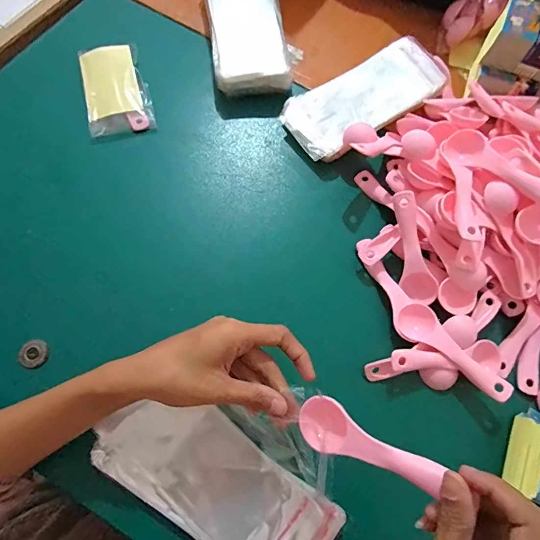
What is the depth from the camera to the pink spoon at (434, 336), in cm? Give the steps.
Edges: (400, 311), (513, 389)
Actual size across the view ≈ 12.9 cm
Size in the image = √((513 - 400)² + (389 - 311)²) = 137 px
Focal length ≈ 390 px
Distance = focal length × actual size / size in the image = 390 × 12.9 / 137 = 36.7 cm
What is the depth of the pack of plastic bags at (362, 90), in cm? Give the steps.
Edges: (295, 140), (430, 54)
Actual size across the view ≈ 18.7 cm
Size in the image = √((430 - 295)² + (140 - 54)²) = 160 px
Distance = focal length × actual size / size in the image = 390 × 18.7 / 160 = 45.6 cm
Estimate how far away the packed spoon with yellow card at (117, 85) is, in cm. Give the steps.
Edges: (109, 45), (122, 134)
Actual size across the view ≈ 10.3 cm
Size in the image = √((122 - 109)² + (134 - 45)²) = 90 px
Distance = focal length × actual size / size in the image = 390 × 10.3 / 90 = 44.6 cm
